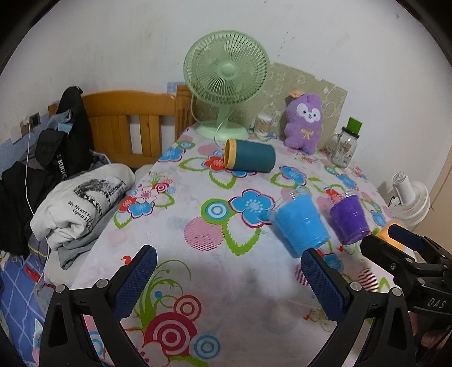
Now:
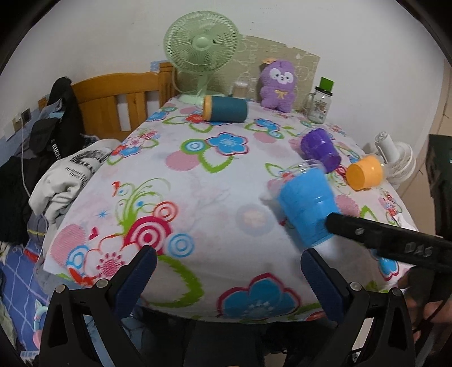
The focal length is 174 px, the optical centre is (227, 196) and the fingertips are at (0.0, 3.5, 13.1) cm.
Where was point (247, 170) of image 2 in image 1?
[274, 251]
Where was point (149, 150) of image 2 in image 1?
[163, 210]
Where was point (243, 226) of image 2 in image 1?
[270, 325]
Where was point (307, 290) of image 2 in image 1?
out of view
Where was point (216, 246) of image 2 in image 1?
[242, 347]
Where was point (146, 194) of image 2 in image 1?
[163, 281]
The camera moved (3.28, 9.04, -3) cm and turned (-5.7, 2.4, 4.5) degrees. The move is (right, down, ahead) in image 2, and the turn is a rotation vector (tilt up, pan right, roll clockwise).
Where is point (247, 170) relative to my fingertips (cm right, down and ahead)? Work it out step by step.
Same point in image 1: (274, 251)
Lens distortion: small
Corrected for the turn = (274, 251) rotated by (5.7, -2.4, -4.5) degrees = (269, 229)
Disparity in y = 229 - 170 = 59 px
Pixels from centre = 229 - 196 = 33 px
Depth = (focal length * move down - pixels from centre * move ahead) / disparity = (174 * 9.04 - 33 * (-3)) / 59 = (1572.96 - (-99)) / 59 = 1671.96 / 59 = 28.3 cm
Right of the camera = (x - centre x) * depth / focal length = (247 - 227) * 28.3 / 174 = 3.3 cm
Down from the camera = (y - centre y) * depth / focal length = (170 - 196) * 28.3 / 174 = -4.2 cm
From the fingertips = (right, down, depth) - fingertips = (3.3, -4.2, 28.3) - (0.0, 3.5, 13.1) = (3.3, -7.7, 15.2) cm
Between the fingers? no
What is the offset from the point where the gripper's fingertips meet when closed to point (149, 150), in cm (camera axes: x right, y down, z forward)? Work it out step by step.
Same point in image 1: (163, 210)
Lens distortion: too large to triangulate
Depth by eye: about 28.7 cm
Right of the camera: about -14.3 cm
Down from the camera: about -8.5 cm
From the fingertips = (right, down, depth) - fingertips = (-14.3, -8.5, 28.7) - (0.0, 3.5, 13.1) = (-14.3, -12.0, 15.6) cm
Between the fingers? no
